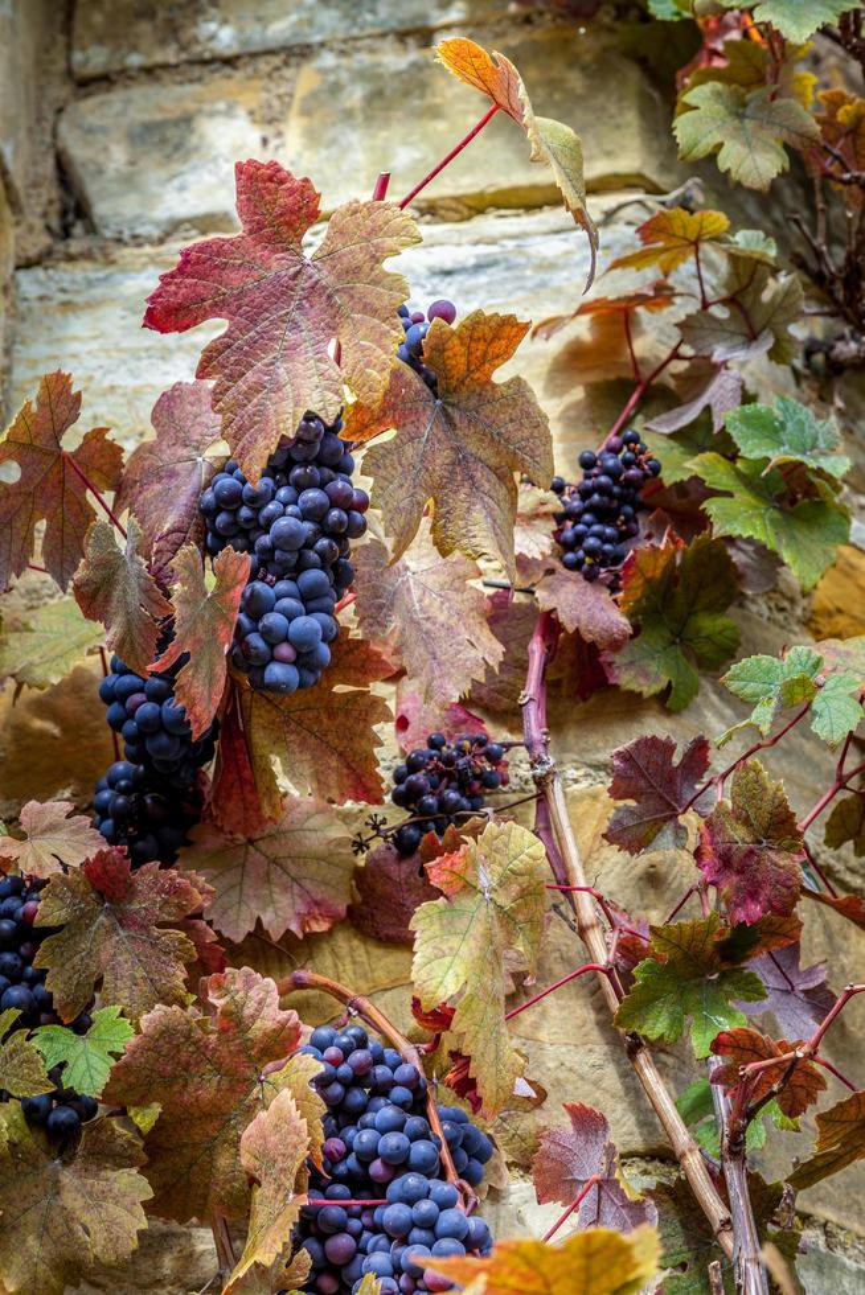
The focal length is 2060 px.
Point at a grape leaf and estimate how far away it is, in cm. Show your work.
Location: (290, 307)
Edge pixels: (237, 457), (319, 196)
Span in the image = √((319 − 237)² + (457 − 196)²) = 274 px
Physical span ≈ 14.1 cm
Depth = focal length × physical span / span in the image = 2060 × 14.1 / 274 = 106.0 cm
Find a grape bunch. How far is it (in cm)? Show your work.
Location: (290, 551)
Edge pixels: (277, 691), (308, 414)
Span in the image = √((308 − 277)² + (691 − 414)²) = 279 px
Physical span ≈ 14.4 cm
Depth = focal length × physical span / span in the image = 2060 × 14.4 / 279 = 106.3 cm
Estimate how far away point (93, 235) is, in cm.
155.5
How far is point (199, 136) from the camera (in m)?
1.581
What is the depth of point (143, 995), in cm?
107.2
